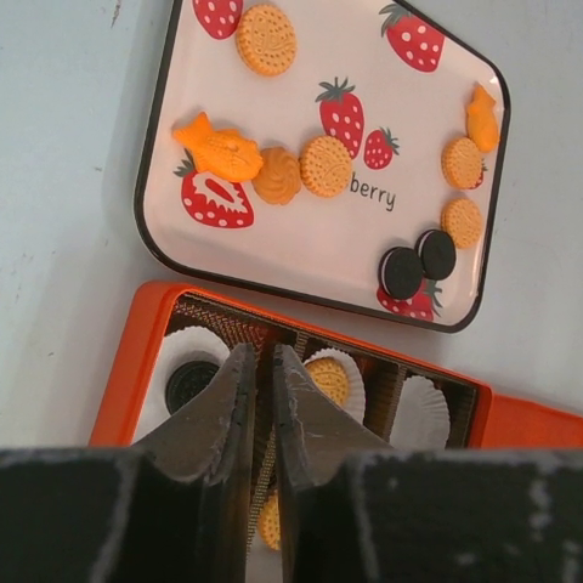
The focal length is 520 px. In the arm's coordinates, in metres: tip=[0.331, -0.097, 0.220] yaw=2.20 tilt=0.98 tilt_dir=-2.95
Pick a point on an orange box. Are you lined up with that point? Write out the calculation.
Orange box: pixel (129, 364)
Spot straight below the gripper: (86, 316)
Gap right in the picture ≈ 0.017 m
Gap up in the picture ≈ -0.028 m
Picture right, in the arm's axes = (cos(yaw), sin(yaw)) = (cos(2.20), sin(2.20)) = (-0.589, 0.808)
Picture up, in the arm's axes = (-sin(yaw), cos(yaw)) = (-0.808, -0.589)
Move = gap right * picture right + gap up * picture up = 0.017 * (-0.589, 0.808) + (-0.028) * (-0.808, -0.589) = (0.013, 0.030) m
New position = tip + move = (0.331, -0.097) + (0.013, 0.030) = (0.344, -0.067) m
Length of the move = sqrt(0.013^2 + 0.030^2) = 0.033 m
Lined up (within 0.02 m)? 0.033 >= 0.02, so no
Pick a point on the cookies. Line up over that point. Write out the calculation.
Cookies: pixel (323, 167)
Spot straight below the gripper: (86, 316)
Gap right in the picture ≈ 0.173 m
Gap up in the picture ≈ 0.107 m
Picture right, in the arm's axes = (cos(yaw), sin(yaw)) = (cos(2.20), sin(2.20)) = (-0.589, 0.808)
Picture up, in the arm's axes = (-sin(yaw), cos(yaw)) = (-0.808, -0.589)
Move = gap right * picture right + gap up * picture up = 0.173 * (-0.589, 0.808) + 0.107 * (-0.808, -0.589) = (-0.188, 0.077) m
New position = tip + move = (0.331, -0.097) + (-0.188, 0.077) = (0.143, -0.020) m
Length of the move = sqrt((-0.188)^2 + 0.077^2) = 0.203 m
Lined up before the move (within 0.02 m)? 0.203 >= 0.02, so no
